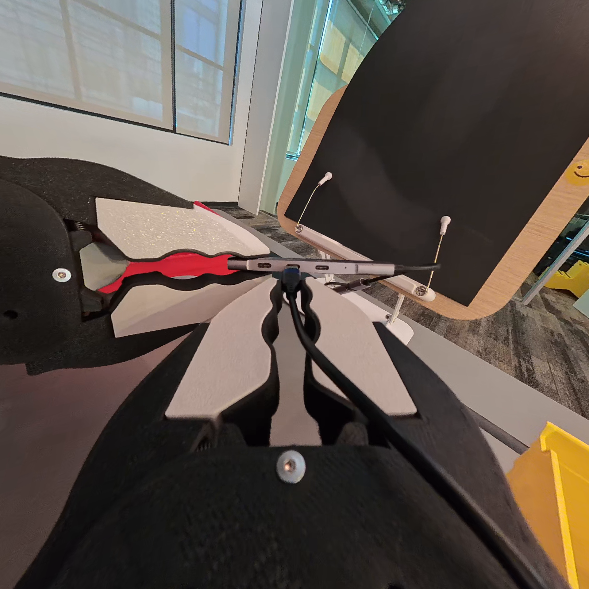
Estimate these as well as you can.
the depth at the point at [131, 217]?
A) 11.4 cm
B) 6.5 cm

A

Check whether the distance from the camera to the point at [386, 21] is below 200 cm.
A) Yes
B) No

B

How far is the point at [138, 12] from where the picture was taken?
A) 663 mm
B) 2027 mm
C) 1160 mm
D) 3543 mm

B

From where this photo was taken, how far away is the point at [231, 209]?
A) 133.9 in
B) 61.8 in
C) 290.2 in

A

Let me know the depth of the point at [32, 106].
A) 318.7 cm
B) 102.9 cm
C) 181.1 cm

C

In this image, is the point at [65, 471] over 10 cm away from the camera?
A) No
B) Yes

B

